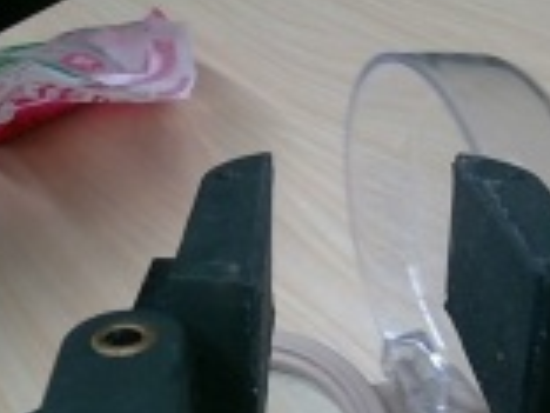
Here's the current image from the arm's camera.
deeper of the spot at 75,142 and the spot at 223,326: the spot at 75,142
deeper of the spot at 516,326 and the spot at 294,33: the spot at 294,33
deeper of the spot at 1,238 and the spot at 213,397: the spot at 1,238
the spot at 206,82 depth estimate: 46 cm
straight-line distance the spot at 75,142 to the spot at 206,82: 8 cm
